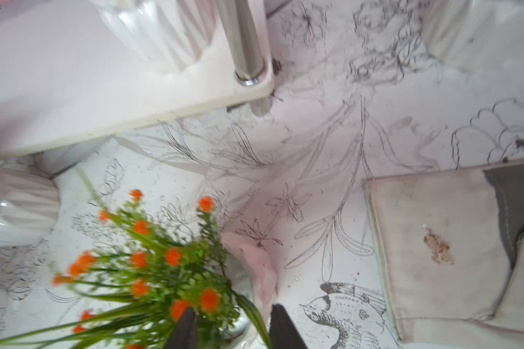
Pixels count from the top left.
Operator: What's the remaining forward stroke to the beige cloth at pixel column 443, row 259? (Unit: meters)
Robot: 0.095
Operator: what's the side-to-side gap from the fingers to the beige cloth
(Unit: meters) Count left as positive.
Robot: -0.176
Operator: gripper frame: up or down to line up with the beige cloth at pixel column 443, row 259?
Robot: down
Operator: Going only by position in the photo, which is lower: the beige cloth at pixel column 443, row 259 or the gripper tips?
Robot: the gripper tips
